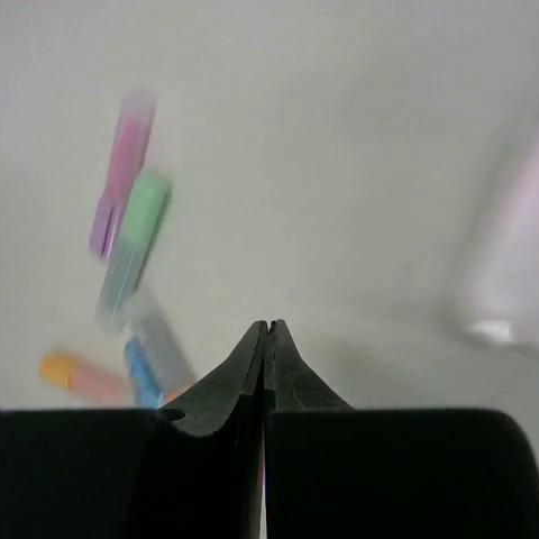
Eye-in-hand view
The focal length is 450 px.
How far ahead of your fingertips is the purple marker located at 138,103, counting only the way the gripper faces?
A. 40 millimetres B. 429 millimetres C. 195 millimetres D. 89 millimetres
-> C.
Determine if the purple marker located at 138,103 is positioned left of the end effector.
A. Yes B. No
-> A.
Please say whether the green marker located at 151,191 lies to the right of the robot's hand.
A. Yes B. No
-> B.
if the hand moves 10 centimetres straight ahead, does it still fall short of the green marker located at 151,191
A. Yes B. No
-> A.
